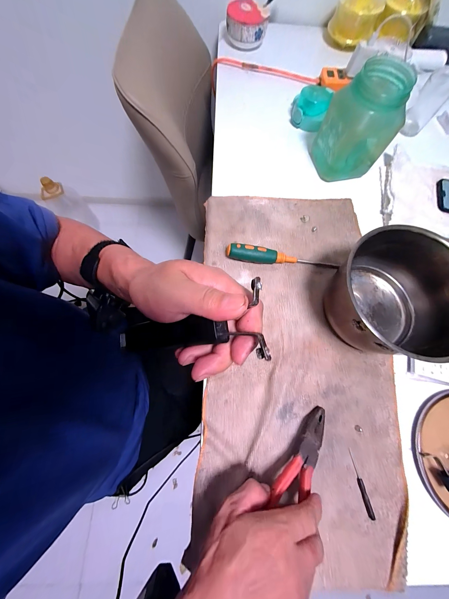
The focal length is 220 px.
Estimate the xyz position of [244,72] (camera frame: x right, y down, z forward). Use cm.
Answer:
(5.0, -56.0, 53.8)

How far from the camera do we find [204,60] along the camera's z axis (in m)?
0.605

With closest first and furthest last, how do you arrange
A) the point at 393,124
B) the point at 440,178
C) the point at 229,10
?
the point at 393,124
the point at 440,178
the point at 229,10

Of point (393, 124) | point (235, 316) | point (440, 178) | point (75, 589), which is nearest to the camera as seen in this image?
point (235, 316)

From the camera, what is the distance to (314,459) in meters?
0.288

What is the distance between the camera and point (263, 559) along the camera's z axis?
0.650 feet

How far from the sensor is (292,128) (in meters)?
0.512

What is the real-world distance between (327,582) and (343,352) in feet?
0.927

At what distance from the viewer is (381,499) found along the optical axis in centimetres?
29.6

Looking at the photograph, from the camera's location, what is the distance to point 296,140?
0.530m

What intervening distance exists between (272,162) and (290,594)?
75.7 centimetres

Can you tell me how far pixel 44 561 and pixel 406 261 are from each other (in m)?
1.594

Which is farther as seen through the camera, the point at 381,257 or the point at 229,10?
the point at 229,10

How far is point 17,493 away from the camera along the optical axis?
0.618ft

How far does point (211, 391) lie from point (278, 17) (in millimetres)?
1018

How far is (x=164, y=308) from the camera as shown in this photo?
0.169 m

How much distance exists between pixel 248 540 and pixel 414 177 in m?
0.633

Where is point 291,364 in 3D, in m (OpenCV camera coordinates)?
(0.105, 0.102, 0.343)

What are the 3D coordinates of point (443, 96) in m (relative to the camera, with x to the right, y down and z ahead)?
(0.455, -0.422, 0.452)

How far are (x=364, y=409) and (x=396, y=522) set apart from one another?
13.8 cm

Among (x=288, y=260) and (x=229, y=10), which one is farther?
(x=229, y=10)

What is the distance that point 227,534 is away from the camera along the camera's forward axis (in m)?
0.213

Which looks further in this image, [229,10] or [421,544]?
[229,10]
